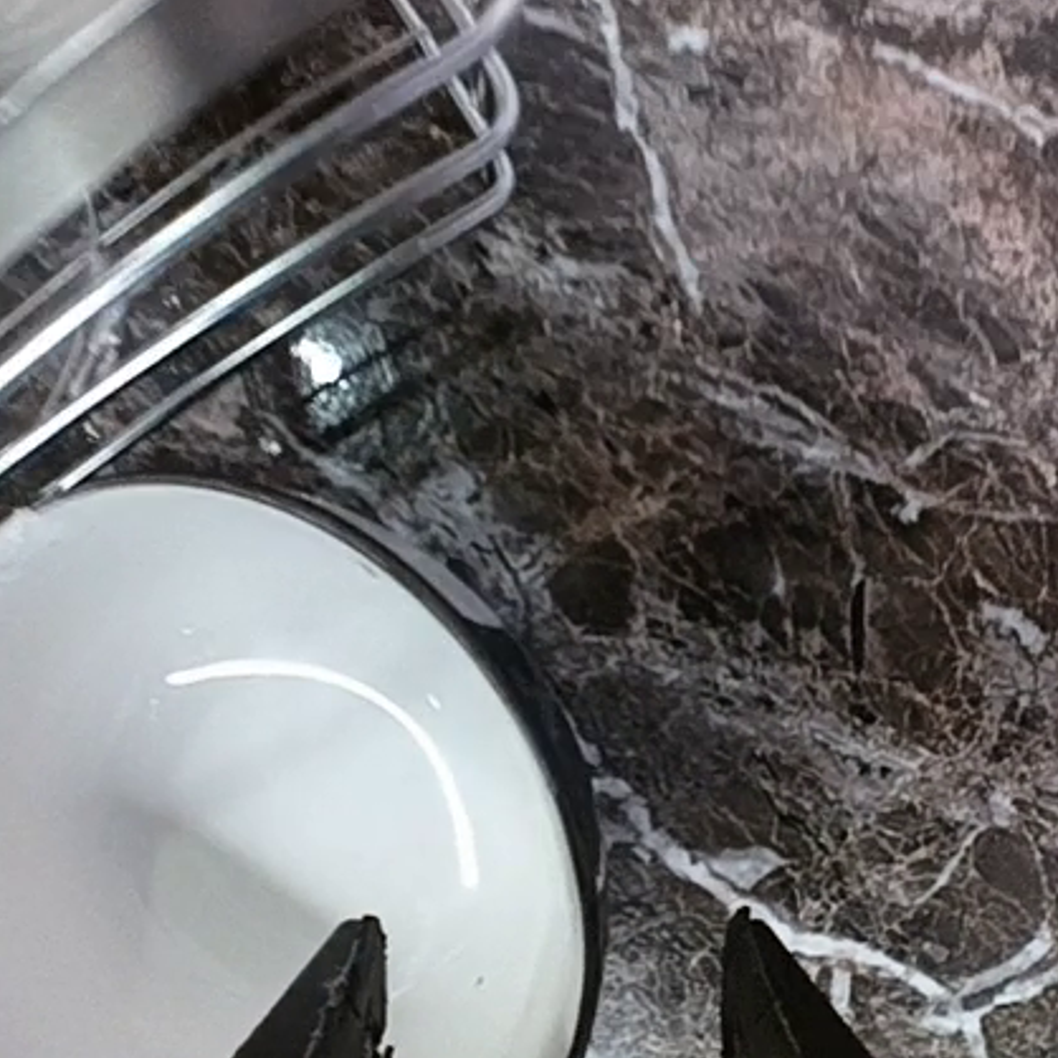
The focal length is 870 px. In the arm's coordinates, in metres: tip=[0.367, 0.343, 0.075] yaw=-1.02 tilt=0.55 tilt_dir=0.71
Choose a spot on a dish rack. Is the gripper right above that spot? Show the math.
Dish rack: at (330, 186)
Spot straight below the gripper: (554, 964)
Gap right in the picture: about -0.054 m
Gap up in the picture: about 0.130 m
Picture right, in the arm's axes = (cos(yaw), sin(yaw)) = (cos(-1.02), sin(-1.02)) = (0.523, -0.852)
Picture up, in the arm's axes = (-sin(yaw), cos(yaw)) = (0.852, 0.523)
Move = gap right * picture right + gap up * picture up = -0.054 * (0.523, -0.852) + 0.130 * (0.852, 0.523) = (0.083, 0.114) m
Target = tip + move = (0.367, 0.343) + (0.083, 0.114) = (0.450, 0.457) m
Length of the move = sqrt(0.083^2 + 0.114^2) = 0.141 m
Lined up (within 0.02 m)? 0.141 >= 0.02, so no
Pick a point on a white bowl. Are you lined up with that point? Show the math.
White bowl: at (201, 725)
Spot straight below the gripper: (554, 964)
Gap right in the picture: about -0.071 m
Gap up in the picture: about 0.020 m
Picture right, in the arm's axes = (cos(yaw), sin(yaw)) = (cos(-1.02), sin(-1.02)) = (0.523, -0.852)
Picture up, in the arm's axes = (-sin(yaw), cos(yaw)) = (0.852, 0.523)
Move = gap right * picture right + gap up * picture up = -0.071 * (0.523, -0.852) + 0.020 * (0.852, 0.523) = (-0.020, 0.071) m
Target = tip + move = (0.367, 0.343) + (-0.020, 0.071) = (0.347, 0.414) m
Length of the move = sqrt((-0.020)^2 + 0.071^2) = 0.074 m
Lined up (within 0.02 m)? 0.074 >= 0.02, so no
